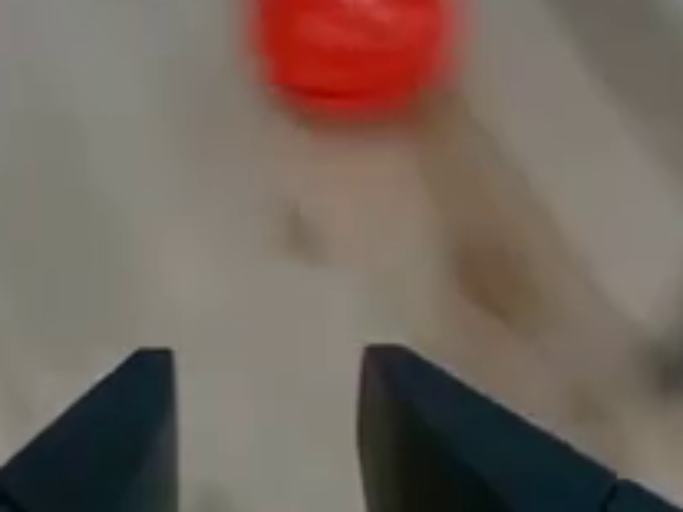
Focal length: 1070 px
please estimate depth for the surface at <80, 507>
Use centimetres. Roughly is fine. Maybe 7 centimetres.
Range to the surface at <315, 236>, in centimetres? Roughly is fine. About 27 centimetres from the camera.
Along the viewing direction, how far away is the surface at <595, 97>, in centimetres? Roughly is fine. 30 centimetres, roughly.
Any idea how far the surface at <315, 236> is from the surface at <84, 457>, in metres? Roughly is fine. About 0.20 metres apart.
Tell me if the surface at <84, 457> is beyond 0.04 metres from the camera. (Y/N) Y.
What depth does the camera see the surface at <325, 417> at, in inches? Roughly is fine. 10 inches, roughly.
